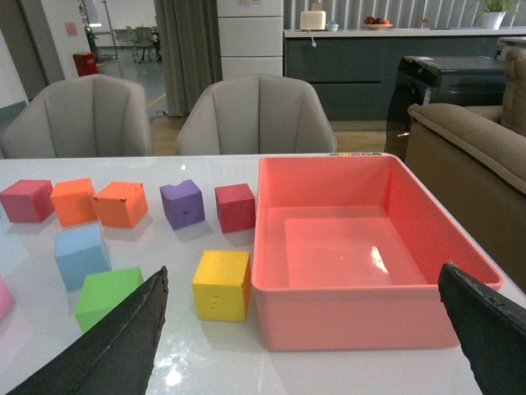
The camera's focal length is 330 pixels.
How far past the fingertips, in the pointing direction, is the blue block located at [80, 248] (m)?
0.264 metres.
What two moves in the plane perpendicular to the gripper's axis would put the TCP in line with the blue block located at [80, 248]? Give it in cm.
Shift 25.1 centimetres left and 20.0 centimetres down.
